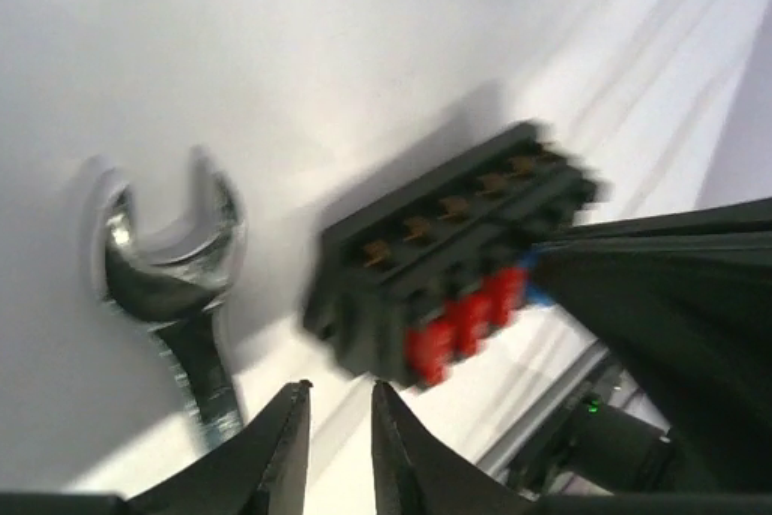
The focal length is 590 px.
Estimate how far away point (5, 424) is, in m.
0.110
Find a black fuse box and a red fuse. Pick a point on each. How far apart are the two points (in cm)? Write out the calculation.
Black fuse box: pixel (421, 277), depth ≈ 15.0 cm
Red fuse: pixel (467, 314), depth ≈ 15.9 cm
Gap in the image plane ≈ 1.7 cm
Depth gap = 15.9 - 15.0 = 0.9 cm
Distance = √(gap in the image plane² + depth gap²) = √(1.7² + 0.9²) = 1.9 cm
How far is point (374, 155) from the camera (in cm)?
16.2
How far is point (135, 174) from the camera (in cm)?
11.0
